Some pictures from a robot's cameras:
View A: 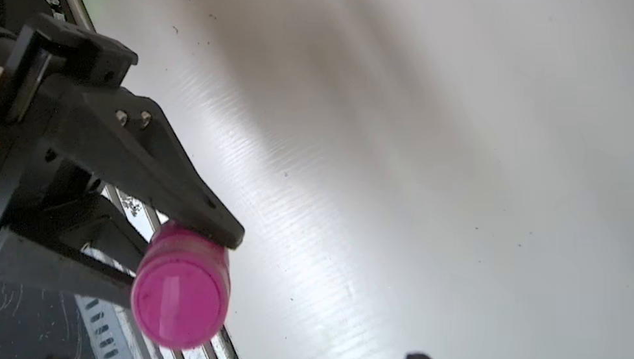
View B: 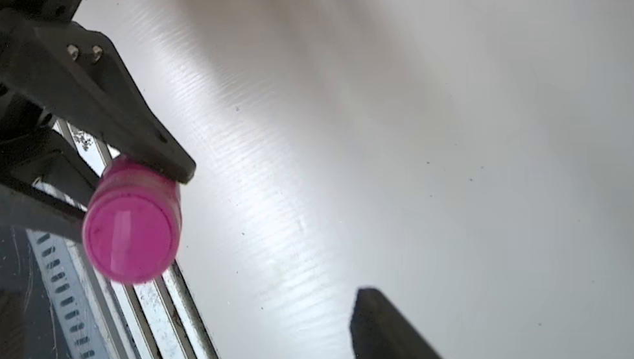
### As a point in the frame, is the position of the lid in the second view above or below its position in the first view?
Above.

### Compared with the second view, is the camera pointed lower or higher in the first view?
Higher.

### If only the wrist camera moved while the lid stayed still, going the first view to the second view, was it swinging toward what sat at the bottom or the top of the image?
The bottom.

